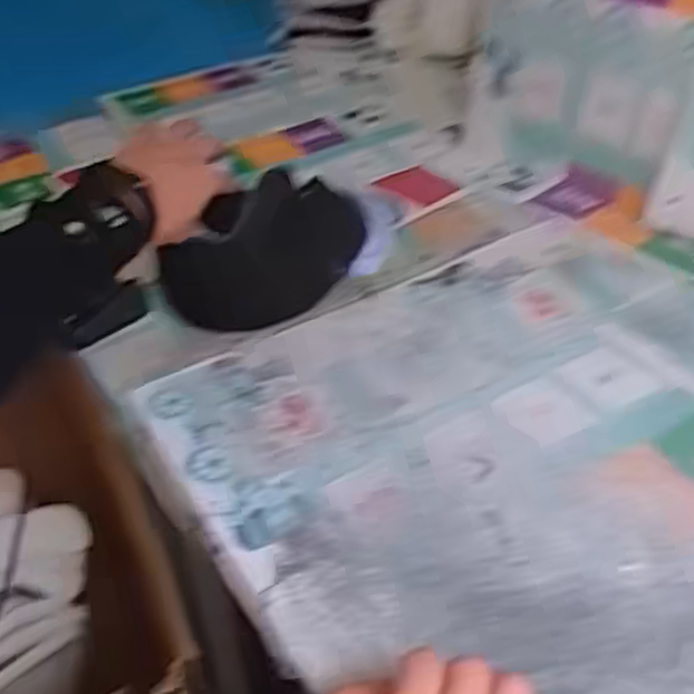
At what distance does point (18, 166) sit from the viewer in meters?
1.106

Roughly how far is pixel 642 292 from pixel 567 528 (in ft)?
0.976

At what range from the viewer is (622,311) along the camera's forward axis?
30.09 inches

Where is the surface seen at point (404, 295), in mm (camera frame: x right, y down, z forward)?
(55, -50, 817)

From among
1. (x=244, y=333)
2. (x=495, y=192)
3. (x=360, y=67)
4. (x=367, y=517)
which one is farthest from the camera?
(x=360, y=67)

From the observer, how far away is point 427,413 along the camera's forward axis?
677mm

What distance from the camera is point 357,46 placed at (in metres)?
1.356

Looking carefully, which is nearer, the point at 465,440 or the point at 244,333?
the point at 465,440

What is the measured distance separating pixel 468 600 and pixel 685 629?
5.09 inches

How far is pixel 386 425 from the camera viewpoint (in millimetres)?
671

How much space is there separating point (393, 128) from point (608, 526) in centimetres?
66.9

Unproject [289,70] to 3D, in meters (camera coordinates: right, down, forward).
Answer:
(-0.090, -0.432, 1.316)

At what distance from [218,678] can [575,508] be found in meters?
0.661

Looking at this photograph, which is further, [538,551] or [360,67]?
[360,67]

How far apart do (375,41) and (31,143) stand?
1.824 feet

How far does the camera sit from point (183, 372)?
2.381ft

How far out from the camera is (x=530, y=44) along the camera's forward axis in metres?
0.962

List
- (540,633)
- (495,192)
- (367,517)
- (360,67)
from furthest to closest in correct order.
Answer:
(360,67)
(495,192)
(367,517)
(540,633)

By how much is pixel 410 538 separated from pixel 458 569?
0.130 ft

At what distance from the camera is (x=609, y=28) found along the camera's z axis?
2.896 ft

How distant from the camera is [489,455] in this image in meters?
0.635

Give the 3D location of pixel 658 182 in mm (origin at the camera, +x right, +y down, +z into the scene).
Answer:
(310, -164, 846)
